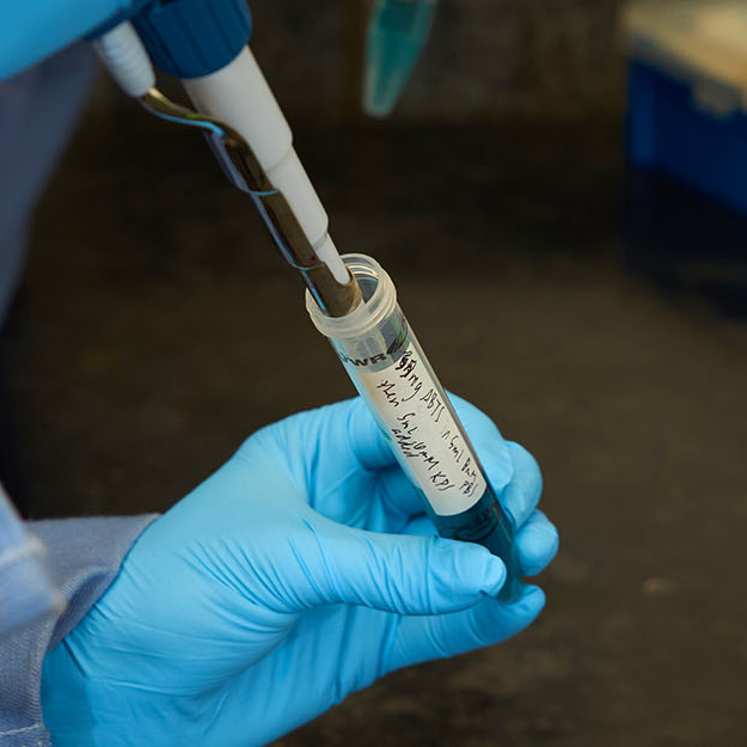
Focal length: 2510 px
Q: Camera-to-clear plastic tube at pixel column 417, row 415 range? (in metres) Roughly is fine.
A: 0.53
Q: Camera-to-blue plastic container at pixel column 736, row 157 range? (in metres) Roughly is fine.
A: 1.01
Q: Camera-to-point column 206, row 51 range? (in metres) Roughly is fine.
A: 0.50
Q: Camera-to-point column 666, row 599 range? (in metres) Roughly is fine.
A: 0.71
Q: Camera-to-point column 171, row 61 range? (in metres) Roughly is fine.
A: 0.50
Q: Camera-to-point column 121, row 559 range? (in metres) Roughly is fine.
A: 0.55
